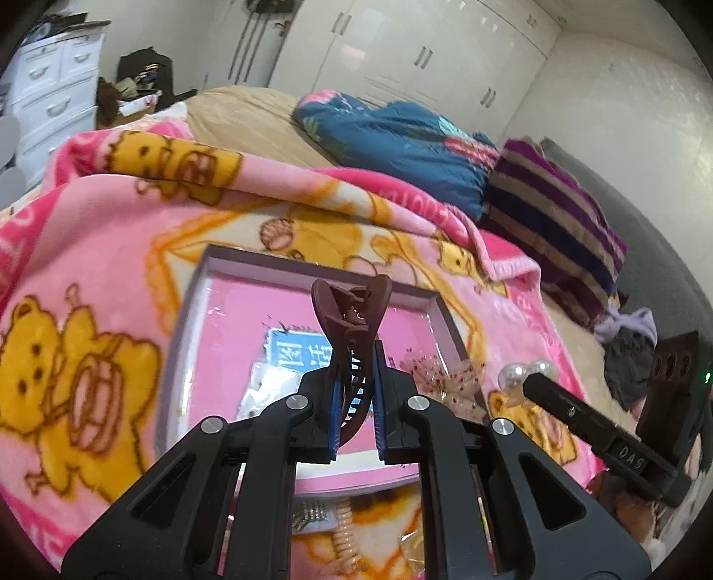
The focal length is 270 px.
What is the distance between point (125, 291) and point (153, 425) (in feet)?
0.460

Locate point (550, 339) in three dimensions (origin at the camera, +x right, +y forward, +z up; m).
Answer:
(0.414, 0.471, -0.118)

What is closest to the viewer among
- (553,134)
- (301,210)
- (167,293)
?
(167,293)

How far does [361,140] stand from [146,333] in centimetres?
61.0

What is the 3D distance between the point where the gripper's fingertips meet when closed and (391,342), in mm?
198

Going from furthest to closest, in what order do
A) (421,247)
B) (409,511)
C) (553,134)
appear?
(553,134) → (421,247) → (409,511)

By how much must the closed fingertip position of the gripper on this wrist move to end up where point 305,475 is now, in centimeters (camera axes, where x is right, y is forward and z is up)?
(-4.0, 4.8, -11.8)

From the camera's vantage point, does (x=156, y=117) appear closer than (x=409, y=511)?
No

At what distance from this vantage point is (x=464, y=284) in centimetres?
47.9

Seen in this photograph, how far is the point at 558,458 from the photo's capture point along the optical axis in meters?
0.269

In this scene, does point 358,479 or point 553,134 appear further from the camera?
point 553,134

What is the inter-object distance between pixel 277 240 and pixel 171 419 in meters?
0.265

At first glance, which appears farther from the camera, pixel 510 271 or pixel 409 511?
pixel 510 271

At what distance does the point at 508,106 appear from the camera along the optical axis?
2100mm

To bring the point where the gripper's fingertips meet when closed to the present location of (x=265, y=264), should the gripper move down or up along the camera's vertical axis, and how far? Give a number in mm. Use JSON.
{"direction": "up", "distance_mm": 56}

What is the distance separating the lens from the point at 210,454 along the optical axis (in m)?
0.050

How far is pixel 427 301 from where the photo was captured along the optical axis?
1.247 feet

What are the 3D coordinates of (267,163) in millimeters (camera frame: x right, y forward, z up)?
(-130, 362, 178)

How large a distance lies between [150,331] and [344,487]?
220 millimetres

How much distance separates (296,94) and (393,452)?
8.759 feet

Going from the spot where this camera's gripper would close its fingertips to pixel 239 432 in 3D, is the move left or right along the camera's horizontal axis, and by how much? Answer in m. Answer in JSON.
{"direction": "left", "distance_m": 0.033}

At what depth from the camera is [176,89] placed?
1.769m

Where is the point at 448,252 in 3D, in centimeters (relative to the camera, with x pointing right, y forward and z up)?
(18.1, 51.7, 6.3)

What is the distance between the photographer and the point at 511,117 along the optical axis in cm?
218.8

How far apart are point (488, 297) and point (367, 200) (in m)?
0.288

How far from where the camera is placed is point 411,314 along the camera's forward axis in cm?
37.1

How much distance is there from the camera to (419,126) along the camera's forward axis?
1.995 ft
